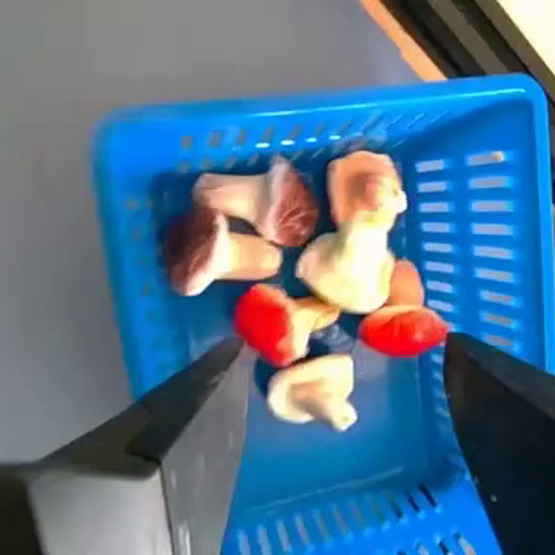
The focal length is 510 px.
Is the blue basket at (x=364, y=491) less than 20 cm from where the fingers end? True or false?
True
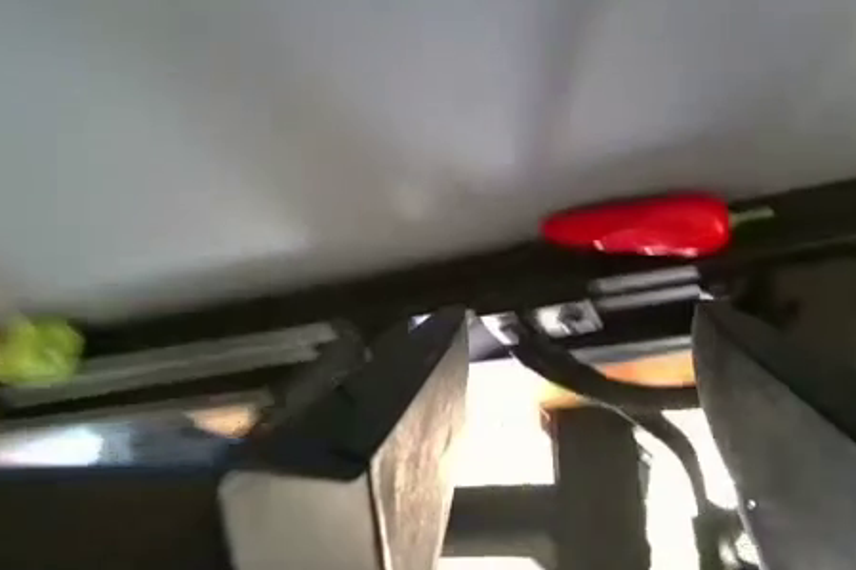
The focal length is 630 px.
Is the small glossy red plastic chilli less than 20 cm from where the fingers end? True or false?
True
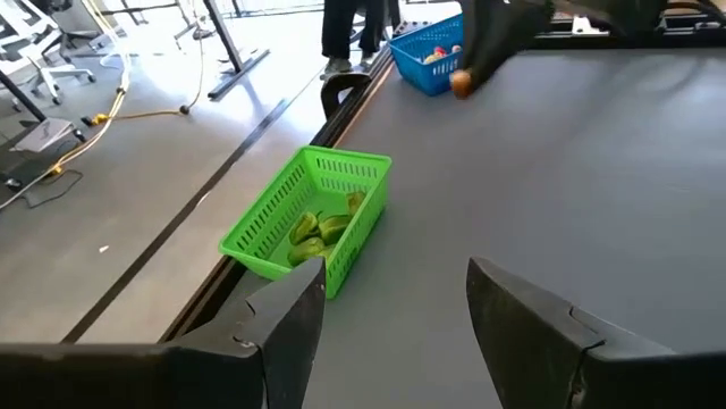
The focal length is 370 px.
Is the green basket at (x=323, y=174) less than 26 cm from where the fingers end? True or false?
False
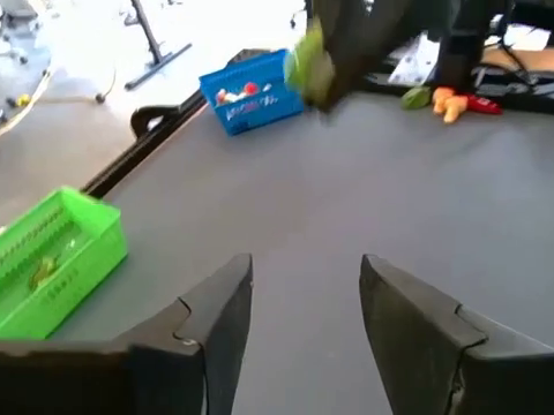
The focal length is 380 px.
Is the green basket at (x=16, y=288) less than 20 cm from where the fingers end? True or false?
False
